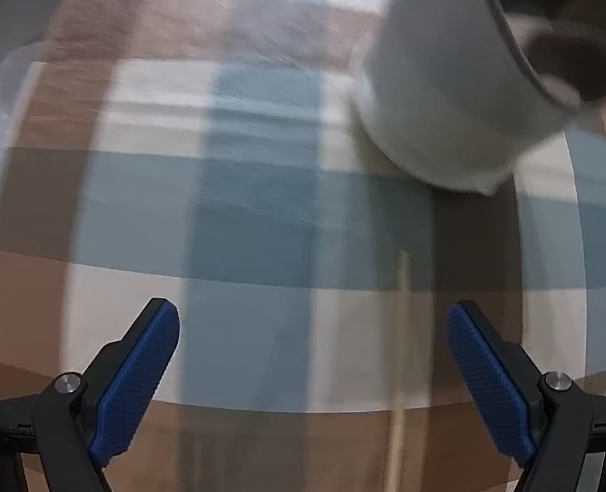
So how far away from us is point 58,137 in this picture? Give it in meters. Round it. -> 0.18
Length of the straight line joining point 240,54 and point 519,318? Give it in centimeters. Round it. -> 23
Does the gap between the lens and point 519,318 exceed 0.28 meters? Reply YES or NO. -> NO
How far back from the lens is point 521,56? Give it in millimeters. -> 89
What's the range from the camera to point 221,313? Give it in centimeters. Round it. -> 18
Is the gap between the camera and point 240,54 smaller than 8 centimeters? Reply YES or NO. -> NO
